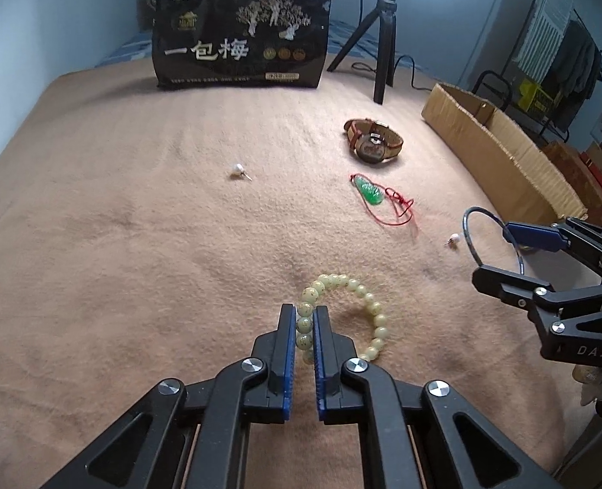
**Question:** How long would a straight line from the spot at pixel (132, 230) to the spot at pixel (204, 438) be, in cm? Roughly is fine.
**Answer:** In the real scene, the spot at pixel (132, 230) and the spot at pixel (204, 438) are separated by 16 centimetres, point to point.

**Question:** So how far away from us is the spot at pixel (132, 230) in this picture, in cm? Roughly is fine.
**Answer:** The depth of the spot at pixel (132, 230) is 16 centimetres.

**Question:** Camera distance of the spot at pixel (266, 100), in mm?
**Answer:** The spot at pixel (266, 100) lies at roughly 290 millimetres from the camera.

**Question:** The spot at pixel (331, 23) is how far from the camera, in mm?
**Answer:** The distance from the camera to the spot at pixel (331, 23) is 1015 millimetres.

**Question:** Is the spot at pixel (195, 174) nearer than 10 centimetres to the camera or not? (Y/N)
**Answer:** N

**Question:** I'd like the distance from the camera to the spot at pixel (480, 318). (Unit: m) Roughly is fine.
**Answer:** The spot at pixel (480, 318) lies at roughly 0.16 metres from the camera.

